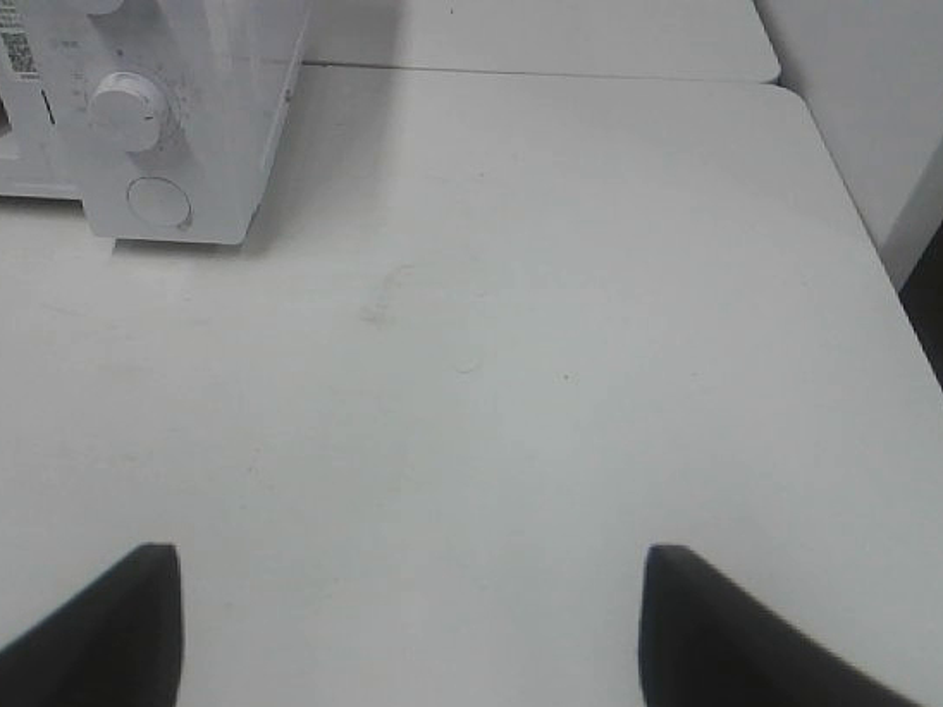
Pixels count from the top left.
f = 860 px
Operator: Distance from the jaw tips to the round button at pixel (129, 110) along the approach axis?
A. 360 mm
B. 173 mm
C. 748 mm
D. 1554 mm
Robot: A
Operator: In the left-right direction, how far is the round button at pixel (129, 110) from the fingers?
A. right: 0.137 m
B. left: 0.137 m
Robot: B
